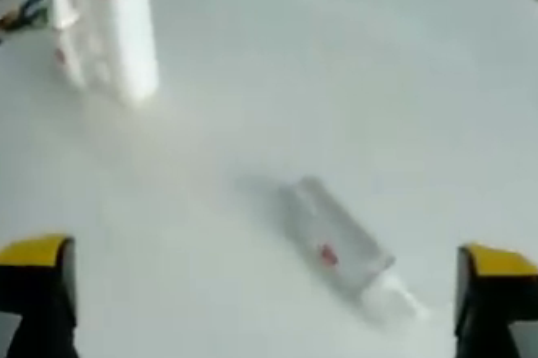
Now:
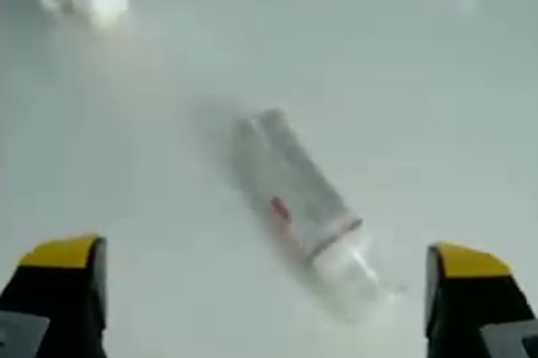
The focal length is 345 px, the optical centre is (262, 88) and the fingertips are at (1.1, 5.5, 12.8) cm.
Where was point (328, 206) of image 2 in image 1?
[368, 250]
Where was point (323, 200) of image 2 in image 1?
[364, 245]
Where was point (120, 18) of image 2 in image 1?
[153, 99]
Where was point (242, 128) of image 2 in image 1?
[285, 195]
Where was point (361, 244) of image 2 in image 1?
[398, 274]
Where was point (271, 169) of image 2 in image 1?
[316, 226]
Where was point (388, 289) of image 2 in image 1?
[423, 305]
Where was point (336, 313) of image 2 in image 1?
[383, 334]
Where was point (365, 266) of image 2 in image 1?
[403, 291]
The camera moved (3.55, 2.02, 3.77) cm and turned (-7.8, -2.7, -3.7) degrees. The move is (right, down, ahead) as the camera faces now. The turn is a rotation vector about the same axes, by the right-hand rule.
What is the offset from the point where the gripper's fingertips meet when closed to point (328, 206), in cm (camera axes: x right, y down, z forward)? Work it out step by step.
Same point in image 1: (368, 250)
Lens distortion: too large to triangulate
Depth by eye ~ 15.5 cm
Right of the camera ~ 3.1 cm
Down from the camera ~ 5.6 cm
Offset = (right, down, depth) - fingertips = (3.1, 5.6, 15.5) - (1.1, 5.5, 12.8) = (2.0, 0.1, 2.7) cm
Would the fingertips close on that exact spot? no
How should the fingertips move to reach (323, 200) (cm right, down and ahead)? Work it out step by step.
Same point in image 1: (364, 245)
Lens distortion: too large to triangulate
Depth by eye ~ 15.7 cm
Right of the camera ~ 2.9 cm
Down from the camera ~ 5.4 cm
Offset = (right, down, depth) - fingertips = (2.9, 5.4, 15.7) - (1.1, 5.5, 12.8) = (1.8, -0.1, 2.9) cm
Would the fingertips close on that exact spot? no
